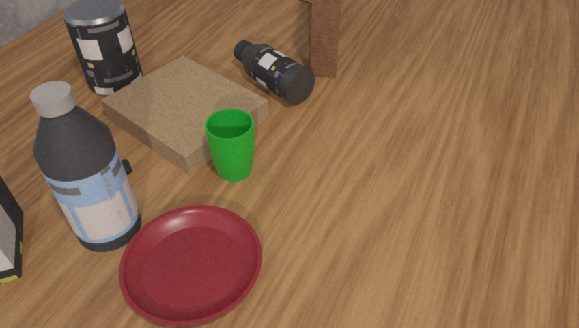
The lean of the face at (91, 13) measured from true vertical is 90°.
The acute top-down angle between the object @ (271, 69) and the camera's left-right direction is 48°.
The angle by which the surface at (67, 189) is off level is 90°.
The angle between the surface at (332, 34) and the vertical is 0°.
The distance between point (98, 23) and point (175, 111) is 0.138 metres.
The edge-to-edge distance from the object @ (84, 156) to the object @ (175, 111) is 0.068 metres.
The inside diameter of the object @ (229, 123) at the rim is 0.046 metres.
